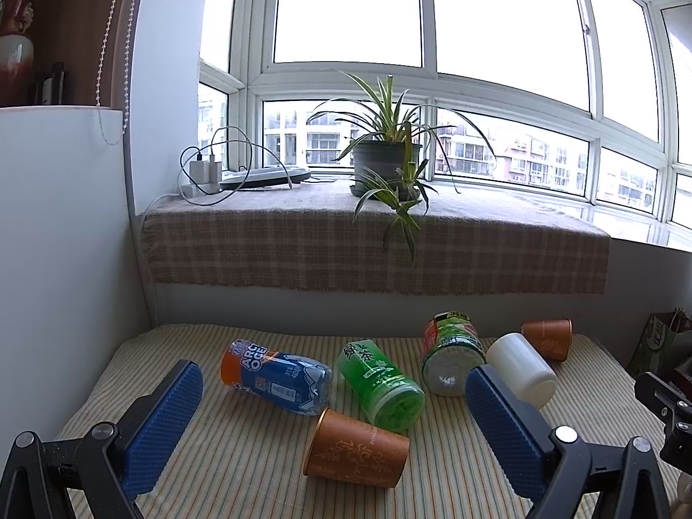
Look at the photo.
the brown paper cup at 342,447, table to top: 0.067 m
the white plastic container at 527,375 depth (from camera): 0.312 m
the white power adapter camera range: 0.664 m
